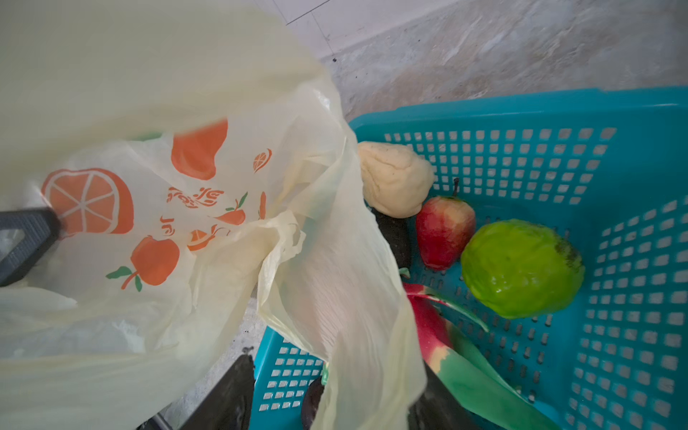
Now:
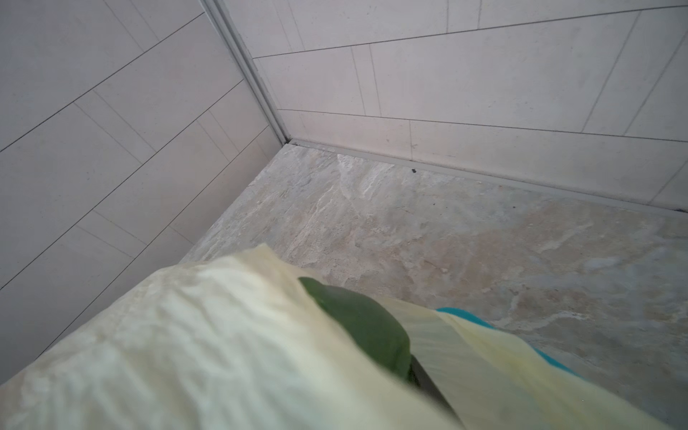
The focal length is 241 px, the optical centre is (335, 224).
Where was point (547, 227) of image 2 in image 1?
[447, 39]
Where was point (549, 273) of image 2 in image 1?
[452, 74]
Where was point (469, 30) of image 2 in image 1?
out of view
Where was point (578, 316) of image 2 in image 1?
[477, 93]
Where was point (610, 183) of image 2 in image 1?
out of view
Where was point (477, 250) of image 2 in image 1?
[397, 91]
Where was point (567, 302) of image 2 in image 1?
[468, 88]
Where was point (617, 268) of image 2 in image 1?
[503, 39]
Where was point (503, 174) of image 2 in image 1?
[406, 16]
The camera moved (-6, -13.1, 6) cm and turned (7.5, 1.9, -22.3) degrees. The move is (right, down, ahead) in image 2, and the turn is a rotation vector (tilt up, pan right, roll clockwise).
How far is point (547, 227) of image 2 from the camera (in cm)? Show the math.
Match in image 1: (447, 39)
Lens distortion: small, but non-square pixels can throw off triangulation
Depth ≈ 32.8 cm
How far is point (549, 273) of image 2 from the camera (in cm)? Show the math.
Match in image 1: (452, 74)
Lens distortion: small, but non-square pixels can throw off triangulation
Depth ≈ 29.8 cm
